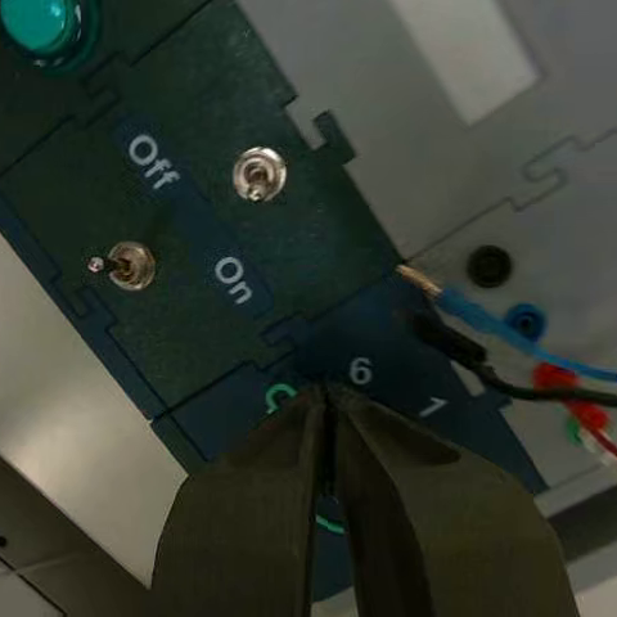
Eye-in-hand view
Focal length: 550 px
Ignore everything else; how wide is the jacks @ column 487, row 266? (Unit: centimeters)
about 1.4 cm
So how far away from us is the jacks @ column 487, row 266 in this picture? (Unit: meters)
about 0.175 m
